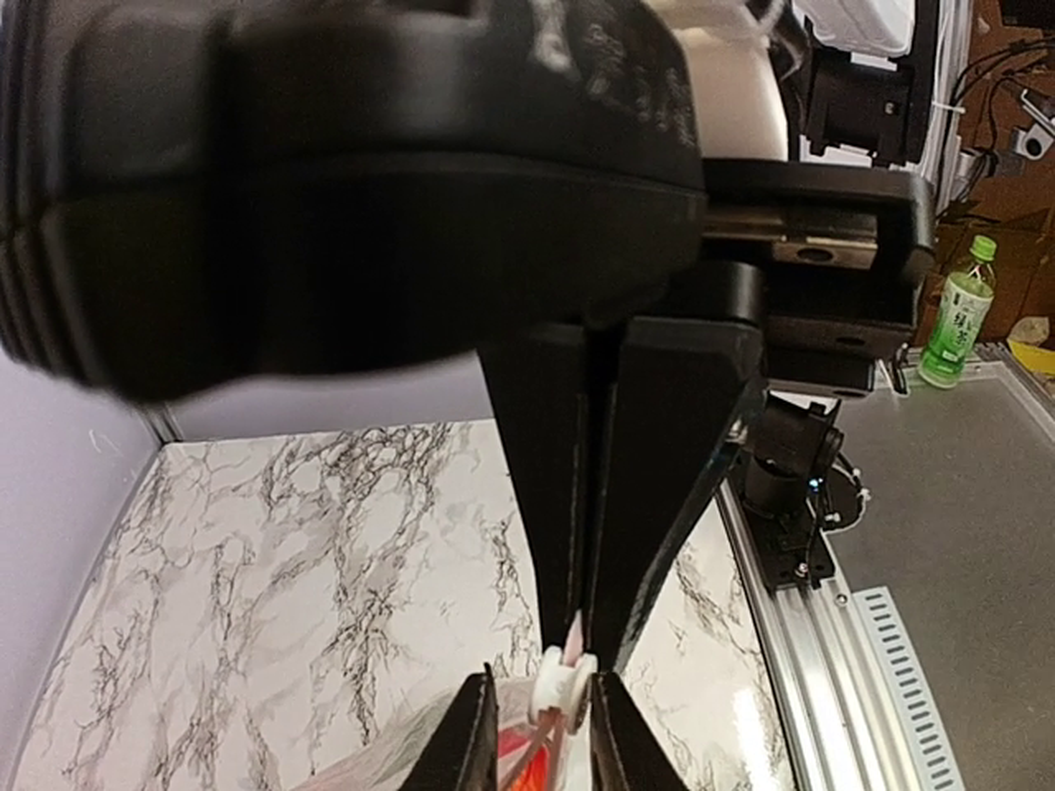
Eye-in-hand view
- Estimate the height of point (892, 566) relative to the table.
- It's 0.0 cm up.
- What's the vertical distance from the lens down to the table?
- It's 41.9 cm up.
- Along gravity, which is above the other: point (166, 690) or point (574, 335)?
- It's point (574, 335).
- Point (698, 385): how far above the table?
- It's 37.0 cm up.
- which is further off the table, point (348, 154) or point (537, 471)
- Point (348, 154) is higher.
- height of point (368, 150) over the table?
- Its height is 41.3 cm.
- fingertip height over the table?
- The tips are 31.9 cm up.
